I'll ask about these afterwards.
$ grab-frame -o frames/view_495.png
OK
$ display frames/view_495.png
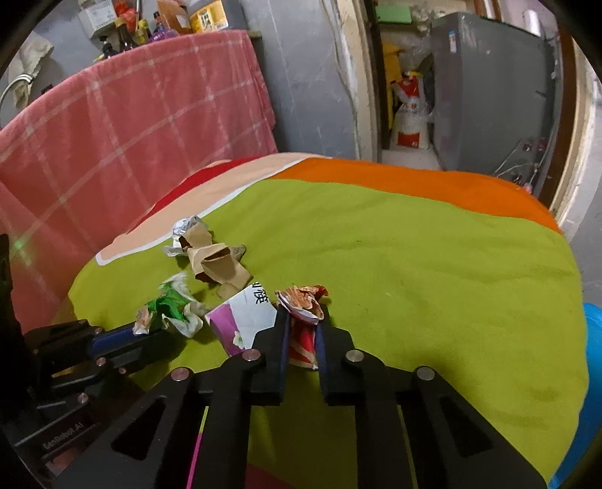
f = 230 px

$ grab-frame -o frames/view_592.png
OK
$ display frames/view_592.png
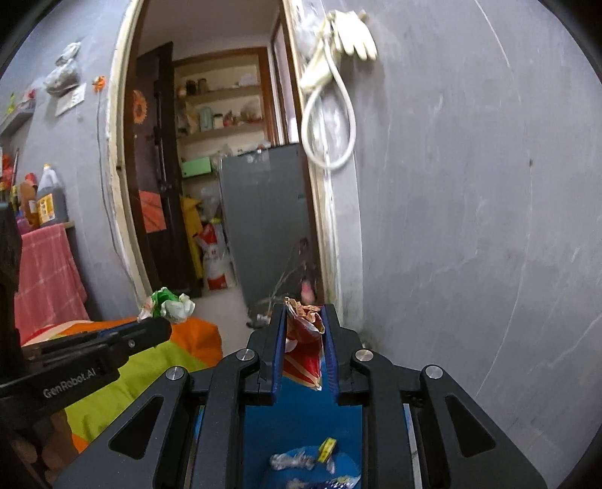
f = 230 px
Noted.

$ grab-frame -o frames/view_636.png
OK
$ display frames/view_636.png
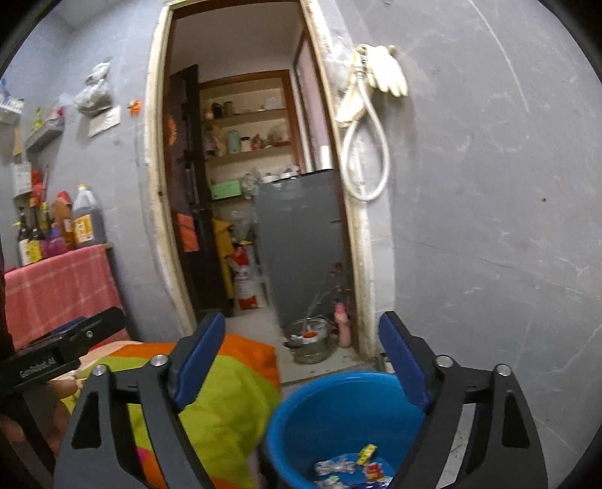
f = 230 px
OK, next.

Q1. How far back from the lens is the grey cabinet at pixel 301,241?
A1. 118 centimeters.

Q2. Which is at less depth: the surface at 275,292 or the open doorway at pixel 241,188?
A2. The surface at 275,292.

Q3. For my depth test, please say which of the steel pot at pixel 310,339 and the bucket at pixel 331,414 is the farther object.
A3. The steel pot.

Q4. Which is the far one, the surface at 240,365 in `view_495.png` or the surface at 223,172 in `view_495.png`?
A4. The surface at 223,172 in `view_495.png`.

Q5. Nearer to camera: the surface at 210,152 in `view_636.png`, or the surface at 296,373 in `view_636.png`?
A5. The surface at 296,373 in `view_636.png`.

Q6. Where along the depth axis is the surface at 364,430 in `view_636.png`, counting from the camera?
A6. 38 centimeters.

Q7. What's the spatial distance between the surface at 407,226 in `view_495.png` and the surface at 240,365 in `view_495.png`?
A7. 14 centimeters.

